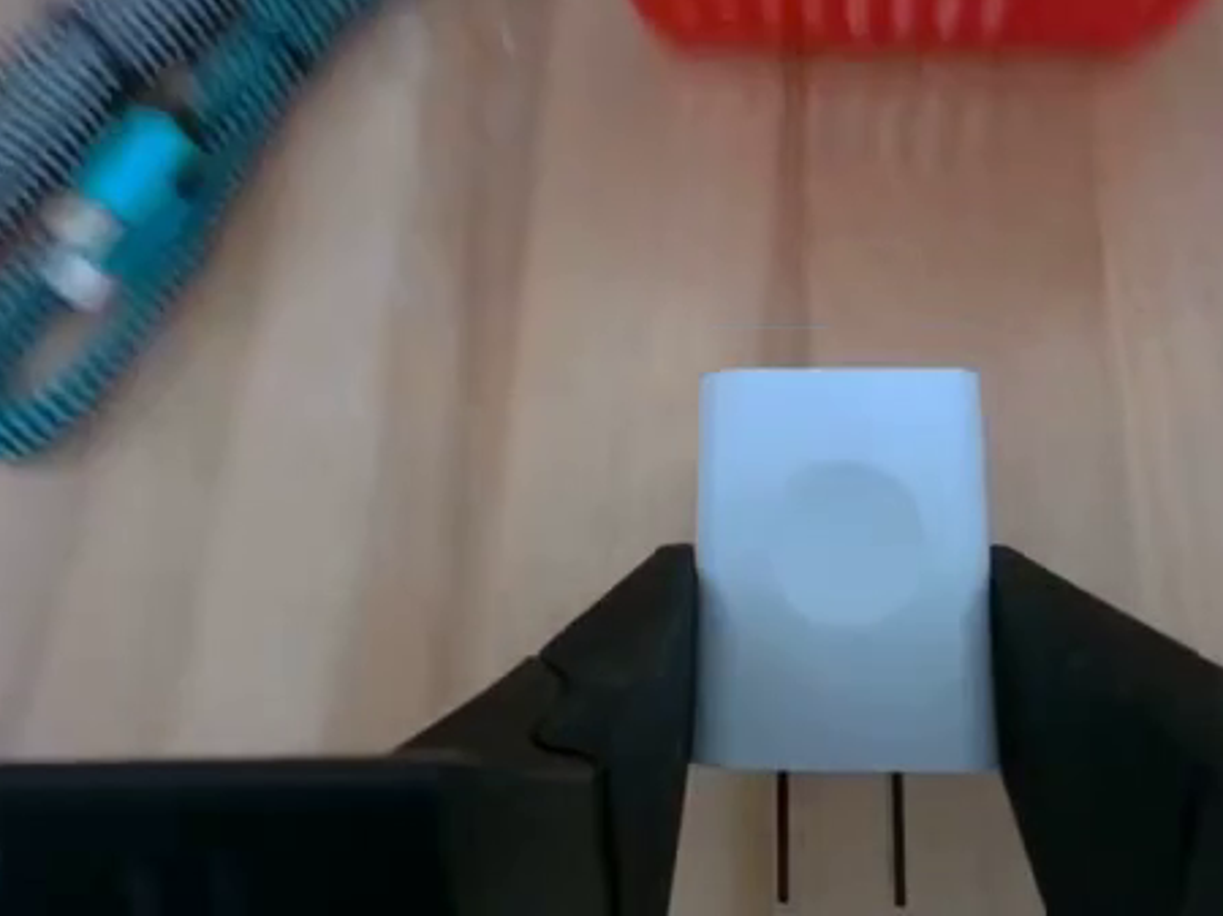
the small white cube at (841,547) real width: 31 mm
depth at the small white cube at (841,547): 97 mm
